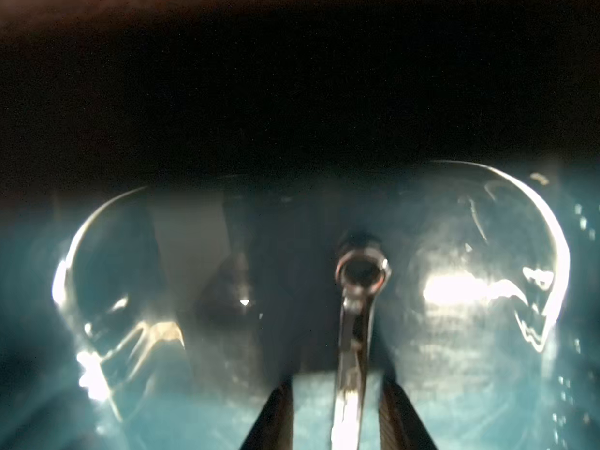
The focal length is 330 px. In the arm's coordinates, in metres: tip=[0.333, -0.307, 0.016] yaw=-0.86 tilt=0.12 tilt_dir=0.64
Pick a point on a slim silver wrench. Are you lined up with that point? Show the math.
Slim silver wrench: at (353, 346)
Going straight down, the gripper lands at: (337, 400)
Offset right in the picture ≈ 0.004 m
Offset up in the picture ≈ 0.019 m
Picture right, in the arm's axes = (cos(yaw), sin(yaw)) = (cos(-0.86), sin(-0.86)) = (0.652, -0.758)
Picture up, in the arm's axes = (-sin(yaw), cos(yaw)) = (0.758, 0.652)
Move = offset right × picture right + offset up × picture up = 0.004 × (0.652, -0.758) + 0.019 × (0.758, 0.652) = (0.017, 0.009) m
New position = tip + move = (0.333, -0.307) + (0.017, 0.009) = (0.350, -0.298) m
Distance to move = √(0.017² + 0.009²) = 0.019 m
Lined up (within 0.02 m)? 0.019 < 0.02, so yes
